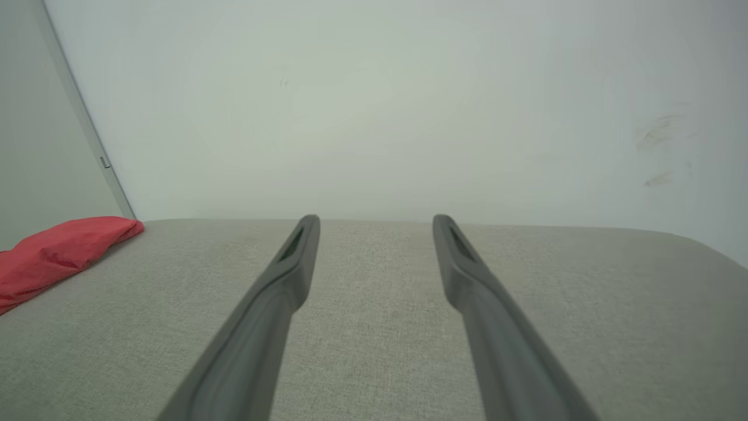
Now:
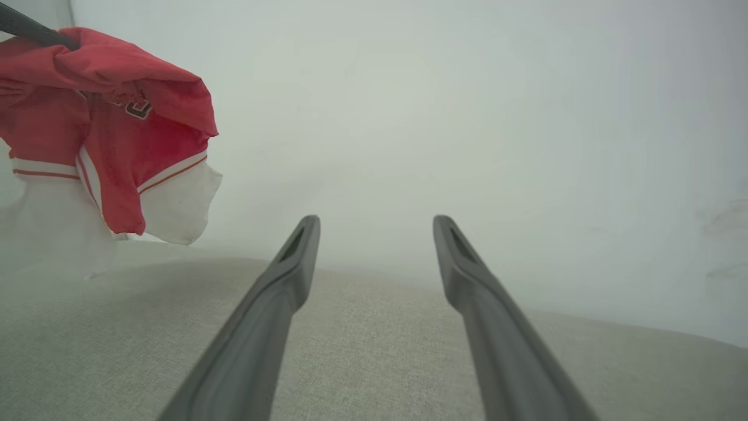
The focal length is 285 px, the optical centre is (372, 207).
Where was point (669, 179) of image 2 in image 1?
[607, 107]
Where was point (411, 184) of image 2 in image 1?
[392, 138]
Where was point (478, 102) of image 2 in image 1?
[442, 57]
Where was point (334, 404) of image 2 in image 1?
[350, 291]
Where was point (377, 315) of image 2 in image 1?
[375, 240]
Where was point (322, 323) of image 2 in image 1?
[333, 249]
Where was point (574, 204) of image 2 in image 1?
[531, 138]
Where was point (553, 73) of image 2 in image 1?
[503, 24]
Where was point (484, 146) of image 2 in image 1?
[451, 96]
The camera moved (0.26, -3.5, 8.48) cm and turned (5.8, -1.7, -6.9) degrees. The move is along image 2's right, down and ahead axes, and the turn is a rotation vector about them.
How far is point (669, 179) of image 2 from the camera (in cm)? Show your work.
Match in image 1: (607, 107)
Lens distortion: too large to triangulate
Estimated depth ≈ 41.2 cm
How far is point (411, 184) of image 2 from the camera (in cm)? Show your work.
Match in image 1: (392, 138)
Lens distortion: small
Corrected for the turn = (392, 138) rotated by (-5.8, 1.7, 6.9) degrees = (406, 171)
Shift in y = 171 - 184 = -13 px
Pixels from centre = 171 - 207 = -36 px
Depth = (focal length × move down - pixels from centre × move ahead) / shift = (285 × (-3.5) - (-36) × 8.48) / (-13) = (-997.5 - (-305.28)) / (-13) = -692.22 / (-13) = 53.2 cm
